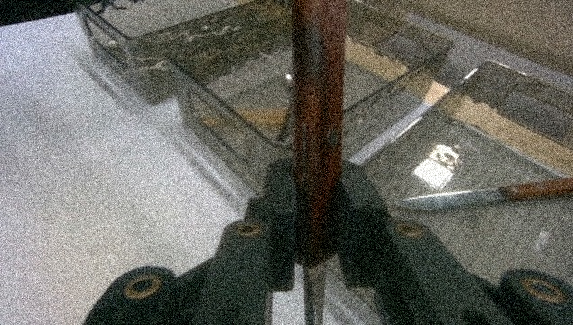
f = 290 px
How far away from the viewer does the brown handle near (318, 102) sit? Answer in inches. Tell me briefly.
2.8 inches or so.

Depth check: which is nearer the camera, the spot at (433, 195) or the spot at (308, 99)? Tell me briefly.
The nearer one is the spot at (308, 99).

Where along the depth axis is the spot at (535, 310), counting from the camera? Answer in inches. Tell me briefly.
Maybe 1.9 inches.

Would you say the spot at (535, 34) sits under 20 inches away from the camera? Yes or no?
No

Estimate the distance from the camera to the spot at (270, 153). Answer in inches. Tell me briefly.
The camera is 7.8 inches from the spot at (270, 153).

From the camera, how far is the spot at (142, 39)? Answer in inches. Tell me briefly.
Looks like 10.7 inches.

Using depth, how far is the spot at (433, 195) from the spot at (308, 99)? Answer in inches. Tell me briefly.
Around 9.5 inches.

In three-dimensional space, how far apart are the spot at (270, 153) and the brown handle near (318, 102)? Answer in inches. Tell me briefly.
About 5.0 inches.

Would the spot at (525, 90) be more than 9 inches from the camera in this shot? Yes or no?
Yes

